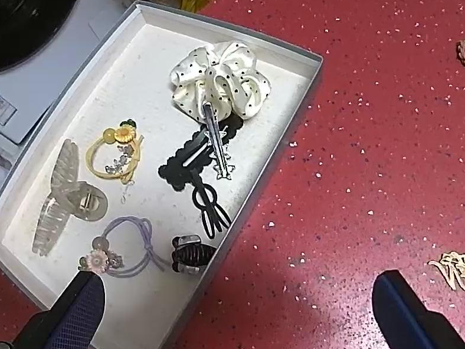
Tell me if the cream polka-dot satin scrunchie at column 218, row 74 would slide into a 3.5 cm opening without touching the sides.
no
